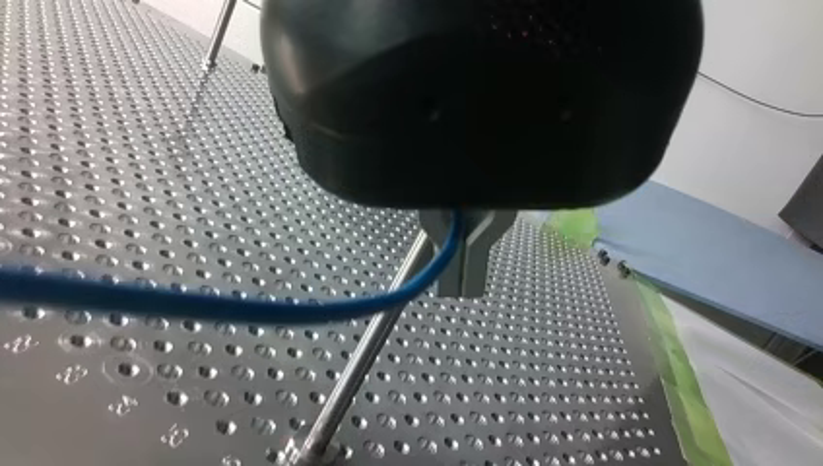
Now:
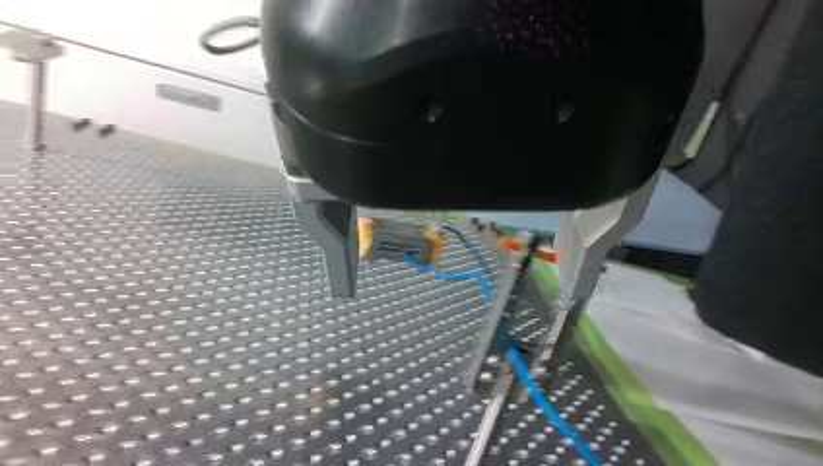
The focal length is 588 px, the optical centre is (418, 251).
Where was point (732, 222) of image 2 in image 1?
out of view
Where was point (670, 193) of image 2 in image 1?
out of view
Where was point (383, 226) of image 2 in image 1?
hidden
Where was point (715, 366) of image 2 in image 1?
out of view
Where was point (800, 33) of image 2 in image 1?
out of view
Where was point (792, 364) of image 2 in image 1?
out of view
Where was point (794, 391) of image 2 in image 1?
out of view
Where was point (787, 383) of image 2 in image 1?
out of view
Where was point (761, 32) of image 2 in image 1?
out of view
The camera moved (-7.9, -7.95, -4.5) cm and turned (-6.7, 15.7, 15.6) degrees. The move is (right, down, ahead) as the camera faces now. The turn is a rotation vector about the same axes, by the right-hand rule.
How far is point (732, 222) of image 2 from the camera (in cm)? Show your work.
In image 1: out of view, so can't triangulate
Depth ≈ 82.2 cm
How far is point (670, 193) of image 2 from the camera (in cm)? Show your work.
In image 1: out of view, so can't triangulate
Depth ≈ 120.5 cm
